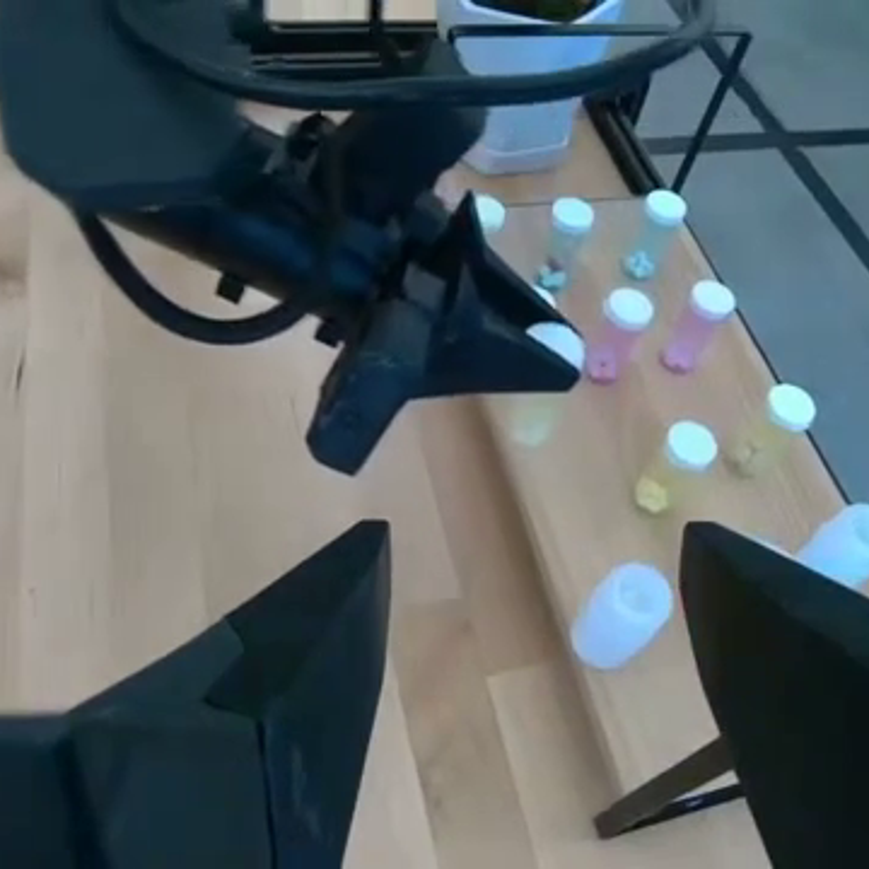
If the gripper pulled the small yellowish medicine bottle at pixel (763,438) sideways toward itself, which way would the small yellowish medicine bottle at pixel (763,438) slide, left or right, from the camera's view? left
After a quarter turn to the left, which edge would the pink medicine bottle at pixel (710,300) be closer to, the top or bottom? top
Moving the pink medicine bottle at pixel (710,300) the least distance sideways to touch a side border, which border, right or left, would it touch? right
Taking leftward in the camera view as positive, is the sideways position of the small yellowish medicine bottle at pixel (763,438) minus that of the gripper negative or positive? negative
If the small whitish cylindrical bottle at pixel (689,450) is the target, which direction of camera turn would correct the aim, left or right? right
